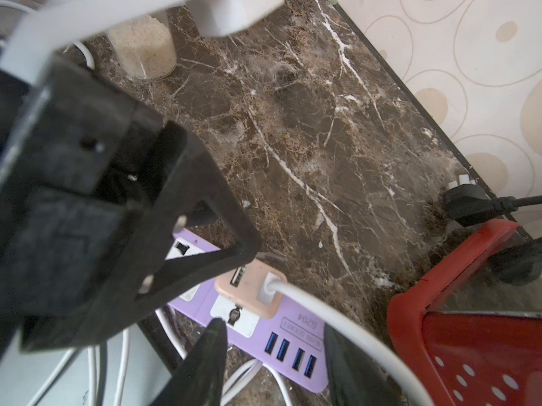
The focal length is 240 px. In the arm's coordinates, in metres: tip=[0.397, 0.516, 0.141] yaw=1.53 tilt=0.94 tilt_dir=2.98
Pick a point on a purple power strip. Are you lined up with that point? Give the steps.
Purple power strip: pixel (293, 330)
Spot straight below the gripper: (256, 324)
Offset right in the image ≈ 0.028 m
Offset up in the image ≈ -0.004 m
Image right, in the arm's axes = (cos(yaw), sin(yaw)) = (cos(1.53), sin(1.53)) = (0.041, 0.999)
Image up, in the arm's axes = (-sin(yaw), cos(yaw)) = (-0.999, 0.041)
Move = offset right × image right + offset up × image up = 0.028 × (0.041, 0.999) + (-0.004) × (-0.999, 0.041) = (0.005, 0.028) m
New position = tip + move = (0.397, 0.516) + (0.005, 0.028) = (0.402, 0.544) m
Distance to move = √(0.005² + 0.028²) = 0.028 m
Lined up (within 0.02 m)? 0.028 ≥ 0.02, so no
